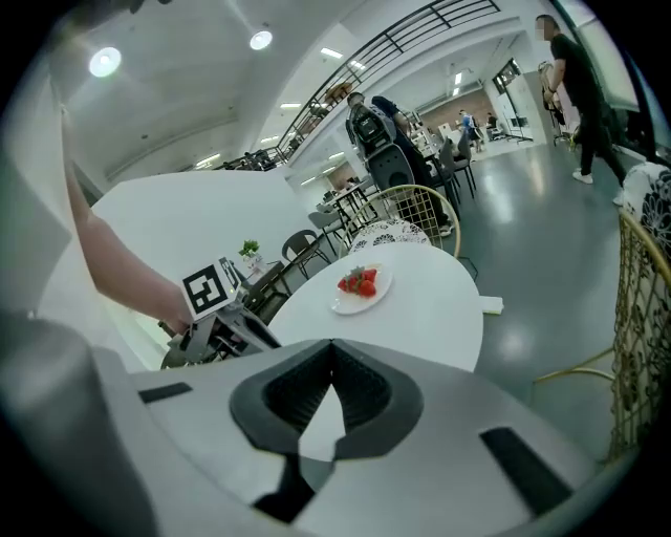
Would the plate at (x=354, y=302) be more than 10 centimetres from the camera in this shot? yep
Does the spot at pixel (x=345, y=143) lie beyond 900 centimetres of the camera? nope
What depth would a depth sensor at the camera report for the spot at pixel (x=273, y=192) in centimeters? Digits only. 341
